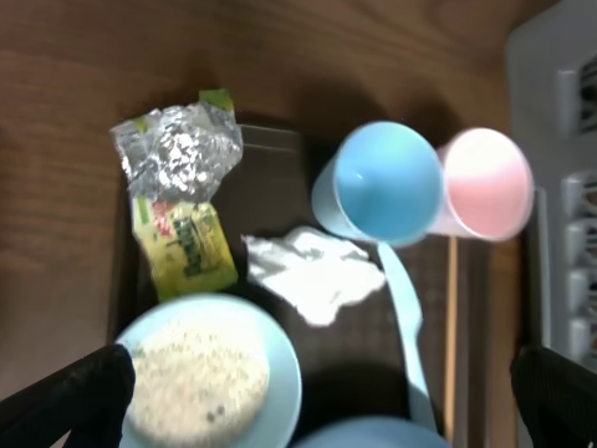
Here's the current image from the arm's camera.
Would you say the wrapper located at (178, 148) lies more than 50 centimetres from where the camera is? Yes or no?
no

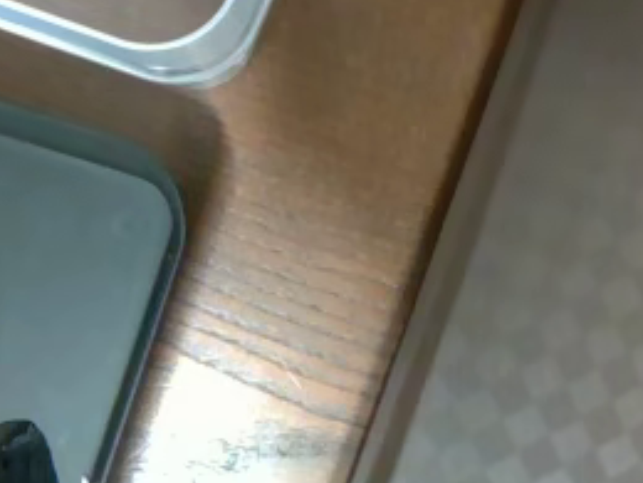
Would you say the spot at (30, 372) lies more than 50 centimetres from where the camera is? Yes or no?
no

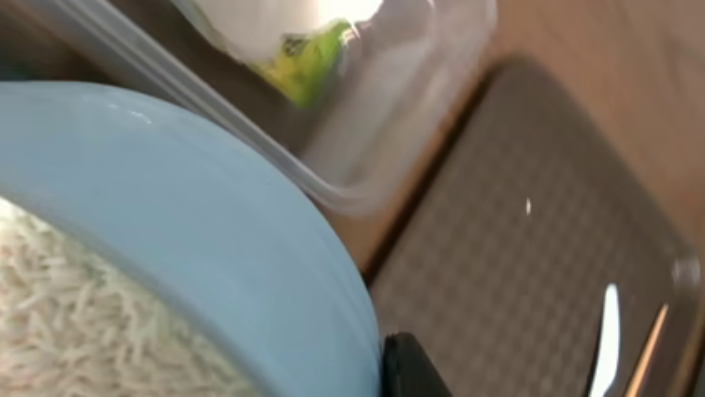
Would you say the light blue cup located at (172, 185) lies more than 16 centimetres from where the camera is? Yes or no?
no

